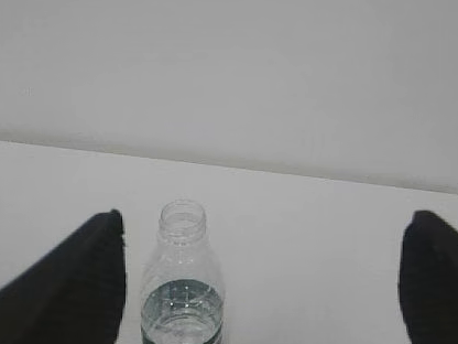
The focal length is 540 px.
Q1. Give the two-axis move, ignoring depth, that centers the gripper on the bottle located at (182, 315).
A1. Left 4.9 cm, down 19.1 cm.

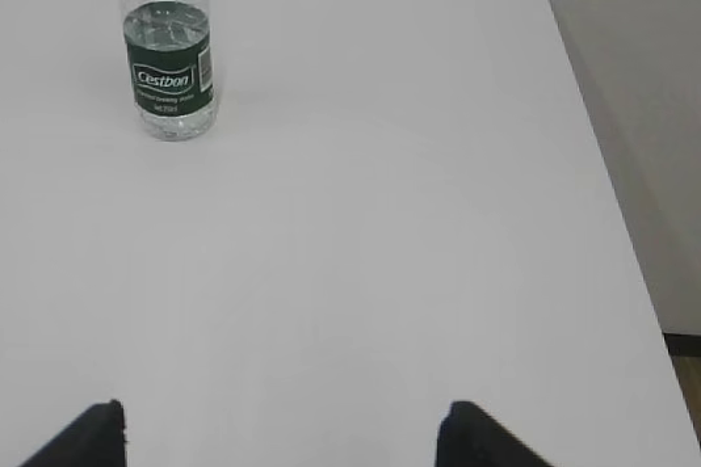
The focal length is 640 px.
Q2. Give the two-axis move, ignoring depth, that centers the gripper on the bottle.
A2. Left 6.5 cm, up 3.0 cm.

